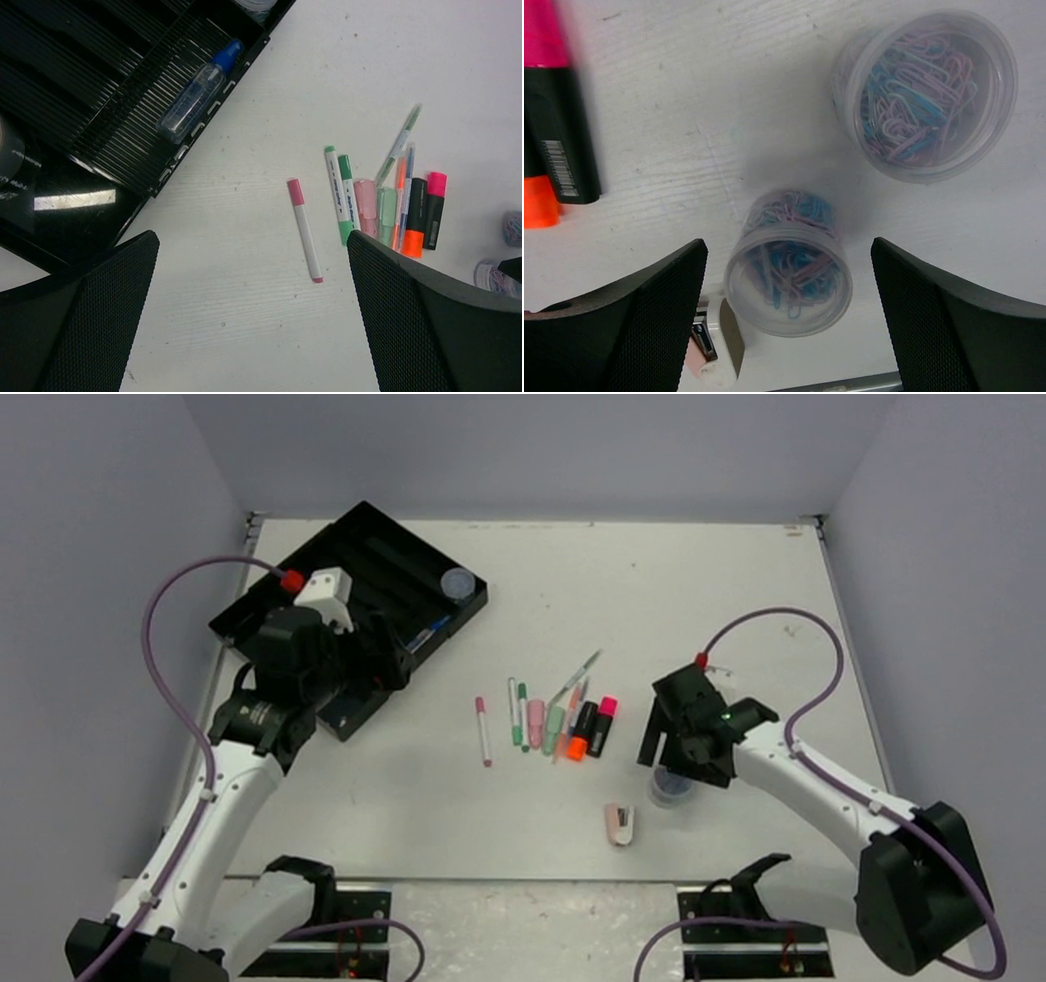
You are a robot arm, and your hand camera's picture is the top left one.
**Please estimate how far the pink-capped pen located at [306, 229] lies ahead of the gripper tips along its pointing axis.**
5.3 inches

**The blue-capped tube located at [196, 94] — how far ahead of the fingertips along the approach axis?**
7.9 inches

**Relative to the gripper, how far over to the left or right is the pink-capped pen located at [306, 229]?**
2.2 inches to the right

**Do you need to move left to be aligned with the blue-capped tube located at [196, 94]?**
yes

